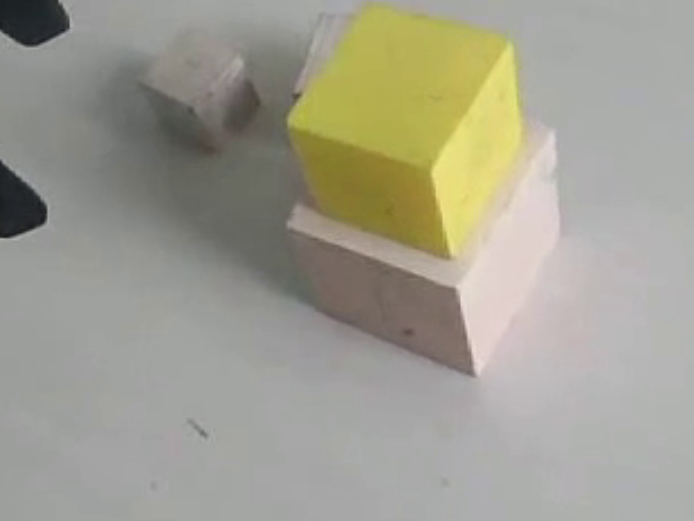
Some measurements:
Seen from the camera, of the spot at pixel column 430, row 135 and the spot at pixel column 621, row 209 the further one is the spot at pixel column 621, row 209.
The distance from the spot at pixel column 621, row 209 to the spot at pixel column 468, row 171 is 13.5 cm.
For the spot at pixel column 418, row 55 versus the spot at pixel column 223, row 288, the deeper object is the spot at pixel column 223, row 288.
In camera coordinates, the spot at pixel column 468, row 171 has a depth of 41.0 cm.
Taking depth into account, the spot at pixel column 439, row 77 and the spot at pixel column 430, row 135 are 2.6 cm apart.
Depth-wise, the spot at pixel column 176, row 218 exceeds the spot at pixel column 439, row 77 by 16.7 cm.
